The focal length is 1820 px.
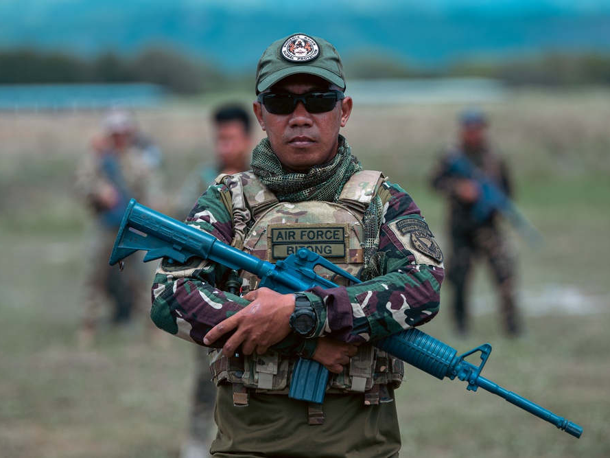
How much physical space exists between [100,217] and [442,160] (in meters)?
3.78

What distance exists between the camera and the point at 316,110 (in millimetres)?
5965

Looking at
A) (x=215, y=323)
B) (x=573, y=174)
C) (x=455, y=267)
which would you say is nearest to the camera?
(x=215, y=323)

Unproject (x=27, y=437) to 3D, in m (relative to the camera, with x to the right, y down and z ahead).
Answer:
(-2.01, 1.51, 13.22)

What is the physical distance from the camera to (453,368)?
5.91m

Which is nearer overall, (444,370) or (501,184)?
(444,370)

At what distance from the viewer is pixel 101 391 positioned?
16.0 meters

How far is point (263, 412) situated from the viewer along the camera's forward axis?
5922 mm

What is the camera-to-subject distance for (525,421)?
13597mm

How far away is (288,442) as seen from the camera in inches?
228

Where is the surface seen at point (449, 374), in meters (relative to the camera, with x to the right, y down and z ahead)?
(0.47, 0.48, 5.95)

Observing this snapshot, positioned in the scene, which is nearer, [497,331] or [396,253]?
[396,253]

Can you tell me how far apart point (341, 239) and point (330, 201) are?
20 centimetres

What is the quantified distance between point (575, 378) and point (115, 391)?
402 centimetres

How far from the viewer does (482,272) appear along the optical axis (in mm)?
29505

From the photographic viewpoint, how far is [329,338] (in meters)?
5.73

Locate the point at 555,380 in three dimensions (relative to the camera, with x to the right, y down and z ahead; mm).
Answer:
(2158, 1306, 15707)

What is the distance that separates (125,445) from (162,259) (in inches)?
282

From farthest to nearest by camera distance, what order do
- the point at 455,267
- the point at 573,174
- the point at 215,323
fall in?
the point at 573,174, the point at 455,267, the point at 215,323

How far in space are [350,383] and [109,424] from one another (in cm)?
844

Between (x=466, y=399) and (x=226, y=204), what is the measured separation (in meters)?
9.03

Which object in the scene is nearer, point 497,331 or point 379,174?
point 379,174

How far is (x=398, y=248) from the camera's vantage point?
5852 mm
